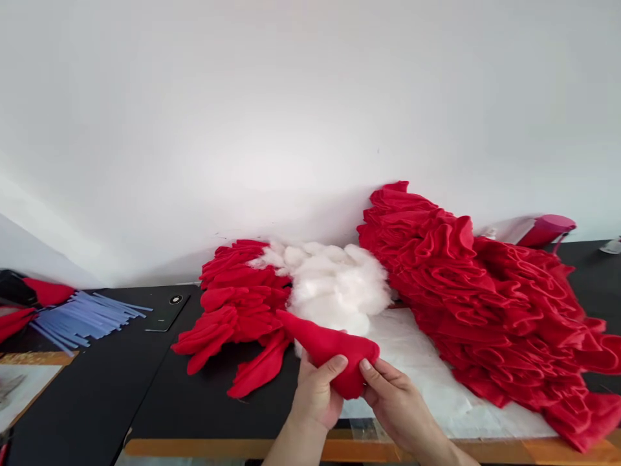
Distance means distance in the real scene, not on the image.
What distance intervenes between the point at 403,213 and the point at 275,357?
0.546 metres

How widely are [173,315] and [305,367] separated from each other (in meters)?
0.525

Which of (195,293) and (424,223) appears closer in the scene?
(424,223)

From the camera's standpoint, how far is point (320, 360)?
28.3 cm

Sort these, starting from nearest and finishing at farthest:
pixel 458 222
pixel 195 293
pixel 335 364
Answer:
pixel 335 364
pixel 458 222
pixel 195 293

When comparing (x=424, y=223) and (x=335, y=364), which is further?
(x=424, y=223)

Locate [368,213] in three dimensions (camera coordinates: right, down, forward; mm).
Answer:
(167, -78, 636)

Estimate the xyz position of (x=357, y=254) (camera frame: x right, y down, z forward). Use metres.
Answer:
(0.117, 0.074, 0.549)

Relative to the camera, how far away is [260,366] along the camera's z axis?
439 millimetres

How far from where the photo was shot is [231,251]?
65.6 cm

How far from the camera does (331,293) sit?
1.495 feet

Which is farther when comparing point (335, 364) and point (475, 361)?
point (475, 361)

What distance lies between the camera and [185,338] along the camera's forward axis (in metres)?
0.456

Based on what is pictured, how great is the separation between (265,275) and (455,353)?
48.5 cm

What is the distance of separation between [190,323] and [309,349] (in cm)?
48.9

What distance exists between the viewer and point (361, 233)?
0.673m

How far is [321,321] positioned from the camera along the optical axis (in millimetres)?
460

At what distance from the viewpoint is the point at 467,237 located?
43.8 centimetres

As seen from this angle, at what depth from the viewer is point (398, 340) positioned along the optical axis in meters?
0.523

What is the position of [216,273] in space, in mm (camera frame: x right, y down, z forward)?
(-299, 170, 611)

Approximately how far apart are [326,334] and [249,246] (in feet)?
1.525

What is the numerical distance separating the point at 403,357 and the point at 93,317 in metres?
0.916

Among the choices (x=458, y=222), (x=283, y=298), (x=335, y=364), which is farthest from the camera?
(x=283, y=298)
